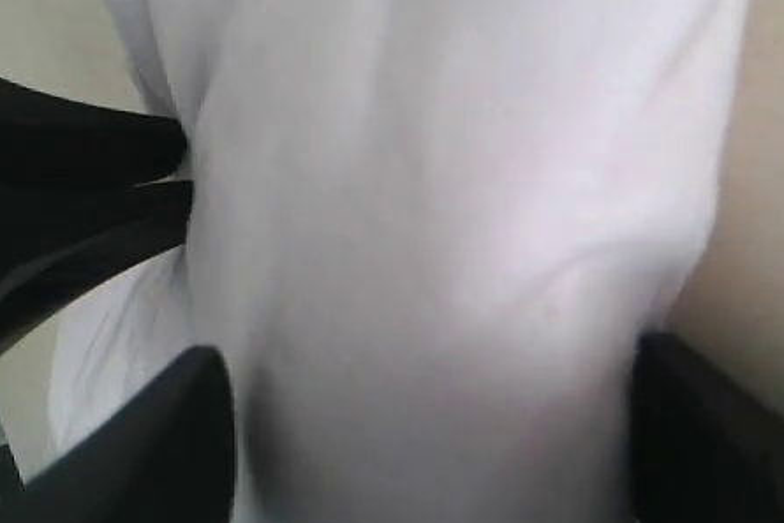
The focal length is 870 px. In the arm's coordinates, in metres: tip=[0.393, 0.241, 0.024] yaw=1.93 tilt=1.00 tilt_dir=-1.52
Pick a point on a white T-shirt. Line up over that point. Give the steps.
White T-shirt: pixel (455, 50)
Spot straight below the gripper: (443, 415)
Offset right in the picture ≈ 0.007 m
Offset up in the picture ≈ 0.050 m
Picture right, in the arm's axes = (cos(yaw), sin(yaw)) = (cos(1.93), sin(1.93)) = (-0.352, 0.936)
Picture up, in the arm's axes = (-sin(yaw), cos(yaw)) = (-0.936, -0.352)
Move = offset right × picture right + offset up × picture up = 0.007 × (-0.352, 0.936) + 0.050 × (-0.936, -0.352) = (-0.049, -0.011) m
Goal = tip + move = (0.393, 0.241) + (-0.049, -0.011) = (0.344, 0.230) m
Length of the move = √((-0.049)² + (-0.011)²) = 0.050 m
Already lined up (within 0.02 m)? 0.050 ≥ 0.02, so no
